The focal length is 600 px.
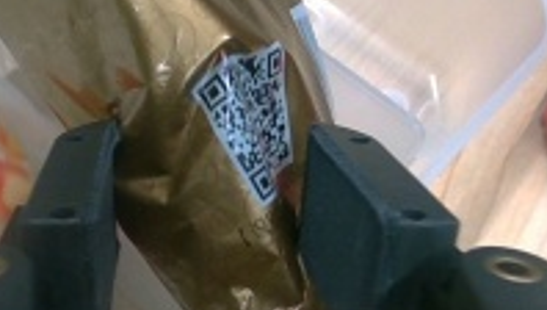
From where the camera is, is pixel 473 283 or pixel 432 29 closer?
pixel 473 283

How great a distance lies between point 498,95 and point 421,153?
1.69 inches

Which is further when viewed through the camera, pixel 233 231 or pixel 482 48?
pixel 482 48

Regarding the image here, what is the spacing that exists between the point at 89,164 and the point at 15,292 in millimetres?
28

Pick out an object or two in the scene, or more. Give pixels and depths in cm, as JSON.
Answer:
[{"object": "foil", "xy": [194, 137], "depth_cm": 9.9}]

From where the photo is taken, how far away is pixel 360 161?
9.8cm

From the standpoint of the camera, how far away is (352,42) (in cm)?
23.9

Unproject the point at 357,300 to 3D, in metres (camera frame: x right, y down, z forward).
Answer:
(0.012, 0.021, 0.089)

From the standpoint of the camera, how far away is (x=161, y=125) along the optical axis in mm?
100

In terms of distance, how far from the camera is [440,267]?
83 mm

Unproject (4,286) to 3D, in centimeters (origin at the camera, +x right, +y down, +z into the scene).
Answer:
(-3.2, 1.5, 6.6)

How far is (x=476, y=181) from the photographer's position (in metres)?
0.216

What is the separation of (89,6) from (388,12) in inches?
6.72

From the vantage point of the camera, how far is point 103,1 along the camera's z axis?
0.099 m

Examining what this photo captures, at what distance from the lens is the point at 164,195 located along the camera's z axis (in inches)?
4.05

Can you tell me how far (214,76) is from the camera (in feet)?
0.325

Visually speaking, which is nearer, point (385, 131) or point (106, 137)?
point (106, 137)

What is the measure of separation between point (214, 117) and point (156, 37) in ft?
0.053
